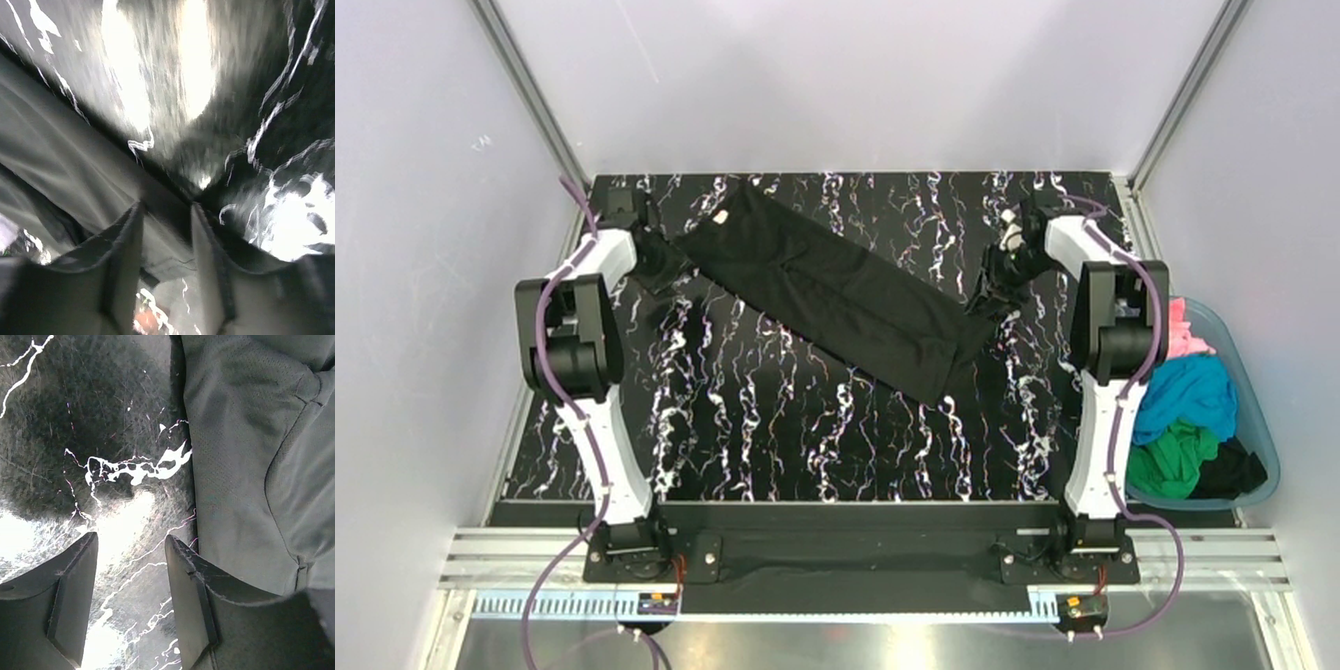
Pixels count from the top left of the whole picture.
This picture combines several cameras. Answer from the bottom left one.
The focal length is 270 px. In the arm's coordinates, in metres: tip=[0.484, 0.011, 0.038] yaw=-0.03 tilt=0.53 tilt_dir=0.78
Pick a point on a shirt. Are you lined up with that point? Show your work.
Shirt: pixel (260, 440)
Spot straight below the gripper: (117, 518)
Error right in the picture ≈ 0.101 m
Error up in the picture ≈ 0.041 m
Picture right, in the arm's axes = (cos(yaw), sin(yaw)) = (cos(-0.03), sin(-0.03)) = (1.000, -0.030)
Picture up, in the arm's axes = (-sin(yaw), cos(yaw)) = (0.030, 1.000)
Move = error right × picture right + error up × picture up = 0.101 × (1.000, -0.030) + 0.041 × (0.030, 1.000) = (0.102, 0.038) m
New position = tip + move = (0.484, 0.011) + (0.102, 0.038) = (0.586, 0.049) m
Distance to move = √(0.102² + 0.038²) = 0.109 m
Lined up (within 0.02 m)? 0.109 ≥ 0.02, so no
